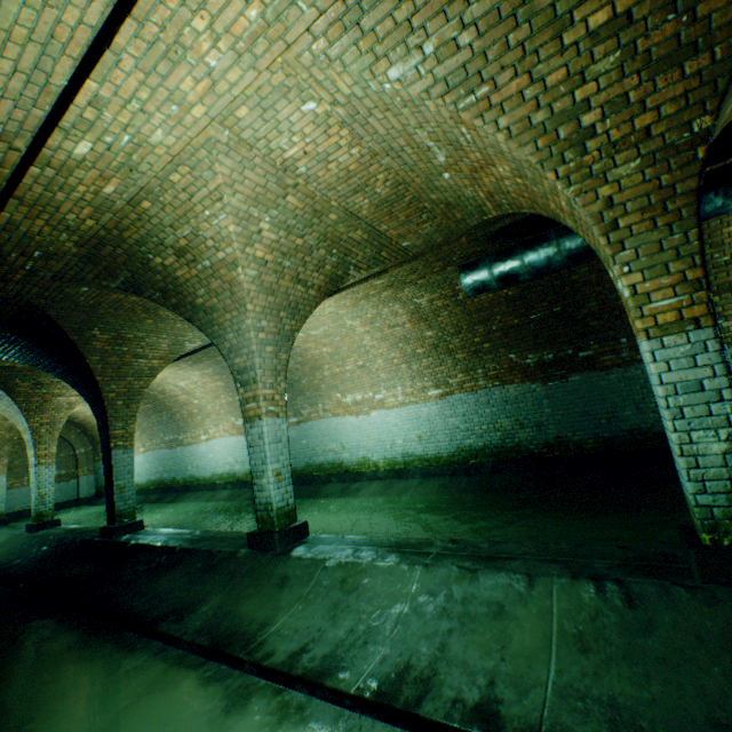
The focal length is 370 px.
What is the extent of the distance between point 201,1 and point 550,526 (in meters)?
7.00

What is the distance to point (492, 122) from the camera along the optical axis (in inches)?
119

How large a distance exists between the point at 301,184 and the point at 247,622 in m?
4.86

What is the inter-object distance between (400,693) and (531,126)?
4.35 meters

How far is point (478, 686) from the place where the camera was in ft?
8.03

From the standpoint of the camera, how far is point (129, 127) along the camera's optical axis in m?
3.10

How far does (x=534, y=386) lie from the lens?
7961 millimetres

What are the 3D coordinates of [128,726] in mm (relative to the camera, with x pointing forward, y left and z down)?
(2801, 1816, 2761)

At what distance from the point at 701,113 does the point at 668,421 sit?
2219 mm

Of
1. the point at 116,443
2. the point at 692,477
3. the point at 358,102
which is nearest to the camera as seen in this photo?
the point at 692,477

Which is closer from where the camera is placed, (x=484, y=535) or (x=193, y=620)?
(x=193, y=620)

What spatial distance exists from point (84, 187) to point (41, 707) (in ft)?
15.8

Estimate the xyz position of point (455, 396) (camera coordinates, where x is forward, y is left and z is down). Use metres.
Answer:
(8.93, -2.19, 0.74)

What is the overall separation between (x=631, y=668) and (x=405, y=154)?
4715 millimetres

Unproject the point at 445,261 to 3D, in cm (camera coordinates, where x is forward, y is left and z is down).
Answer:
(688, -149, -197)

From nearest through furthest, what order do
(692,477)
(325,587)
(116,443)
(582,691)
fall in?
(582,691), (692,477), (325,587), (116,443)

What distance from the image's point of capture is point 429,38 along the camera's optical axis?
269 centimetres

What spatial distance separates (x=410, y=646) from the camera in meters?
2.95

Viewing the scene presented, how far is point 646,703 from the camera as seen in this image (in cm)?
209

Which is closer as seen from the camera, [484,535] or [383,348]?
[484,535]

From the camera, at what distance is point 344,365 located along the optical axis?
10.5 m

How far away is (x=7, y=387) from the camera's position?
9867 mm

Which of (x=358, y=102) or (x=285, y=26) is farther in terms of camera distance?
(x=358, y=102)
